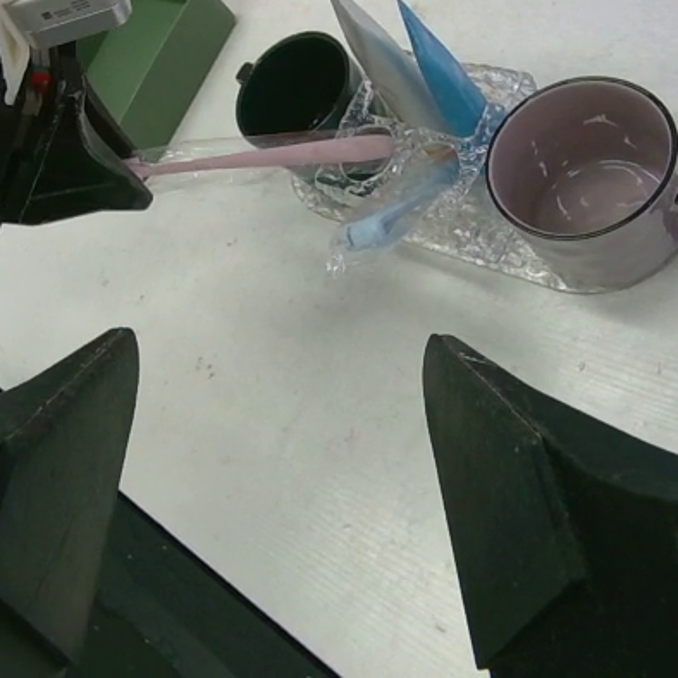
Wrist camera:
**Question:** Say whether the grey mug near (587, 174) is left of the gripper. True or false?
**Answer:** False

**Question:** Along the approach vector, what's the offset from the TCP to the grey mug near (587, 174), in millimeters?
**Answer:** The grey mug near (587, 174): 214 mm.

